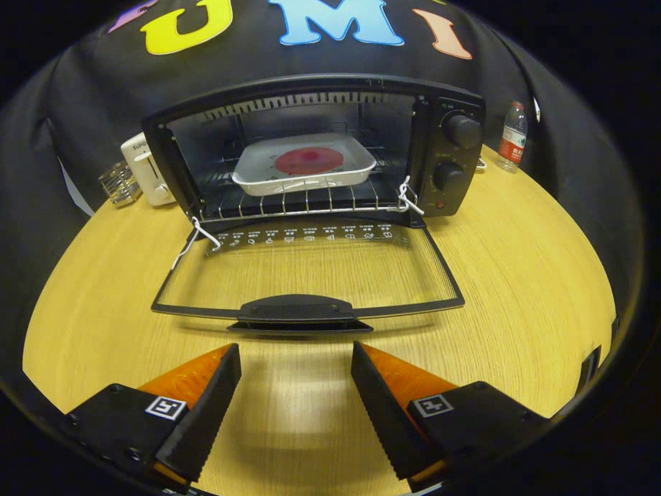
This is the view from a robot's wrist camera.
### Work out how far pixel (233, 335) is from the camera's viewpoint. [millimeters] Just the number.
177

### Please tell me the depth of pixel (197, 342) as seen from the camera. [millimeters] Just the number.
170

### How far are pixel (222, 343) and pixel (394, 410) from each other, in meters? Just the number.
0.158

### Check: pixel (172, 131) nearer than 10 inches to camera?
yes

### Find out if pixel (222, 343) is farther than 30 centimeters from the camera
no

